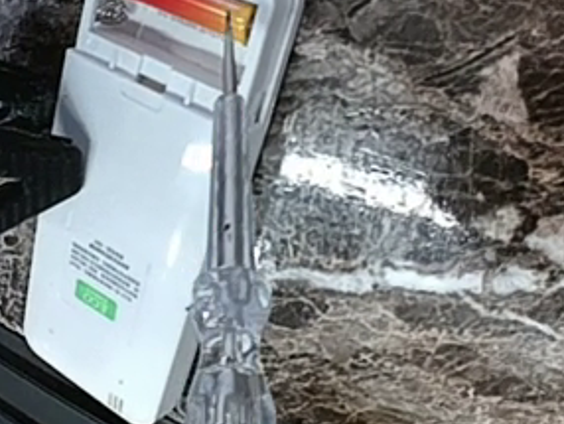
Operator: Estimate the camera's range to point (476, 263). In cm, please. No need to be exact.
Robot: Roughly 15 centimetres from the viewpoint.
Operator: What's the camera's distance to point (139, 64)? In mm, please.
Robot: 155 millimetres or so.
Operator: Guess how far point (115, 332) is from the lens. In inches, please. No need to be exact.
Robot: Point (115, 332) sits about 7 inches away.
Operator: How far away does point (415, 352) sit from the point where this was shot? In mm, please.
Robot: 164 millimetres or so.
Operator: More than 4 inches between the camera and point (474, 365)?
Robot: yes
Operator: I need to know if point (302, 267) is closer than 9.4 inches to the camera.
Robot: yes
